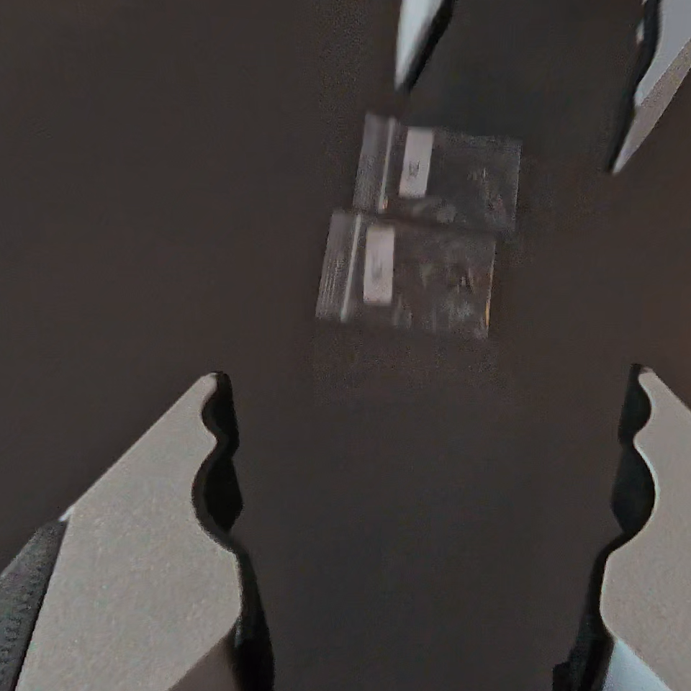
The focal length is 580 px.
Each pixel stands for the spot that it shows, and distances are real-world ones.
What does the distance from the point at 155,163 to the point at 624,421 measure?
7.41 inches

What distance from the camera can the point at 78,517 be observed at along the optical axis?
0.092 meters

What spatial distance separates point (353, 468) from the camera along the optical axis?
185 mm

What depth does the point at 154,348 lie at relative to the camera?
8.00 inches

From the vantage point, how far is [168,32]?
257 mm

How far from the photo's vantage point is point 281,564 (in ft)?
0.570

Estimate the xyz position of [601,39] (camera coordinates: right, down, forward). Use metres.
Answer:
(0.115, -0.132, 0.259)

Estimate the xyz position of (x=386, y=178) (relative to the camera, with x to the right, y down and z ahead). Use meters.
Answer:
(0.019, -0.061, 0.230)

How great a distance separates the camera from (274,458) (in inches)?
7.38

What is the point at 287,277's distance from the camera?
0.700ft

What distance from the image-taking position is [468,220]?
0.223 m

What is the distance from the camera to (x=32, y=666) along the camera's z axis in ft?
0.227

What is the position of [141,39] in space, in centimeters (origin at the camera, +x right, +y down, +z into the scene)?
(-7.4, -11.3, 25.5)
